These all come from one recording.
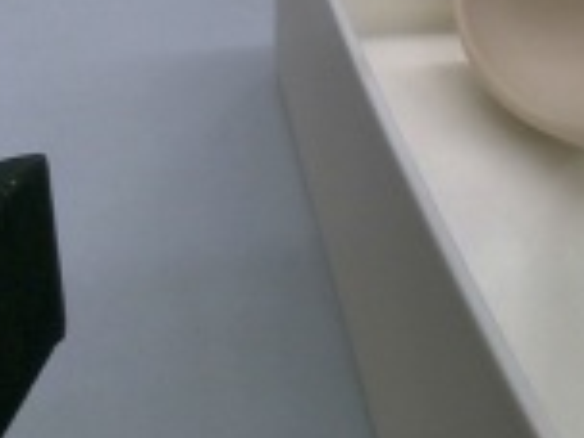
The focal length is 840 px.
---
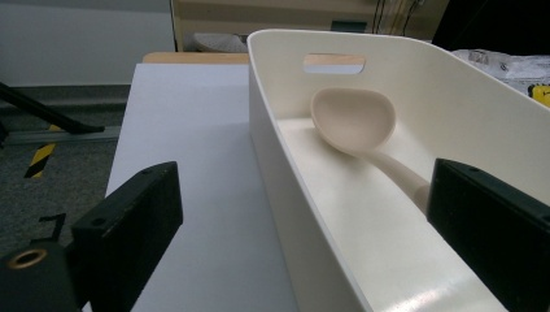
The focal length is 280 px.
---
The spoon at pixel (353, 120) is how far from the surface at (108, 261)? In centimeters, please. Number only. 26.7
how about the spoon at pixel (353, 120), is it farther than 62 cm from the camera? no
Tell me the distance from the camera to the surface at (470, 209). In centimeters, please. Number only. 8.0
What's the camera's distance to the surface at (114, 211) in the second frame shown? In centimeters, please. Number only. 6.6
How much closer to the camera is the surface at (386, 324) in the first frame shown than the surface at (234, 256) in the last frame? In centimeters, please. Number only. 3.2
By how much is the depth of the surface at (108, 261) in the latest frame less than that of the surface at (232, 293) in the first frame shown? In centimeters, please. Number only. 16.9
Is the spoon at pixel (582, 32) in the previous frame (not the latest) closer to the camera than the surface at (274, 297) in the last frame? no
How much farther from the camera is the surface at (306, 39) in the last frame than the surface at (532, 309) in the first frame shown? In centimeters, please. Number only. 4.2
